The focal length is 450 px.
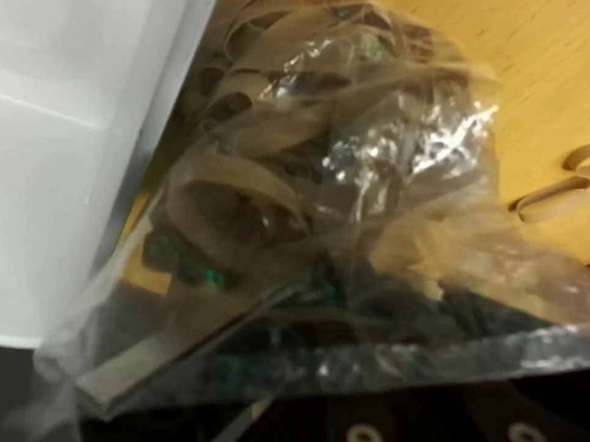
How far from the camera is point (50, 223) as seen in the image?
0.763 feet

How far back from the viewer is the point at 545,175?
14.19 inches

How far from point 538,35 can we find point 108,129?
0.27 m

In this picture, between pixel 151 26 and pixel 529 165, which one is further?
pixel 529 165

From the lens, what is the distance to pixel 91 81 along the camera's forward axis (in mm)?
267

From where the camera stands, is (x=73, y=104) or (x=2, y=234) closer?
(x=2, y=234)

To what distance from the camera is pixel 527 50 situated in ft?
0.94

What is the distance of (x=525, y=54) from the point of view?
0.948 ft

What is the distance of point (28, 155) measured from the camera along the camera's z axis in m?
0.25

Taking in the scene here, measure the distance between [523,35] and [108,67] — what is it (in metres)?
0.25

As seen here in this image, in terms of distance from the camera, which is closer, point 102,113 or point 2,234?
point 2,234

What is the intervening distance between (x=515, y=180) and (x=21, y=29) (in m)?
0.35

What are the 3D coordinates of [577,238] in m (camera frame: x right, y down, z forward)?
(0.248, 0.015, 0.418)

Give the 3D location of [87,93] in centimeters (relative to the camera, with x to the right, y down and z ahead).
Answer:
(-12.9, -8.0, 27.2)

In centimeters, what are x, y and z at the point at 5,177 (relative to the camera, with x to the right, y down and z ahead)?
(-15.9, -2.4, 23.7)

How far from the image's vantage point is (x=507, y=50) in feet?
0.94

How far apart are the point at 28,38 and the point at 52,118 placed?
0.05 m

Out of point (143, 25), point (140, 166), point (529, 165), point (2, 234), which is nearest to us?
point (140, 166)

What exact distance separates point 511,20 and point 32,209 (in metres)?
0.29

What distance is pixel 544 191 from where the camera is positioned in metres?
0.37

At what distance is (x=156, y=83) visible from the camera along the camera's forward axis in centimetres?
11.0

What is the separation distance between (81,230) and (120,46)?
4.29 inches

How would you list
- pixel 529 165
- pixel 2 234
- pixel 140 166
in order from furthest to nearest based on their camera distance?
pixel 529 165
pixel 2 234
pixel 140 166
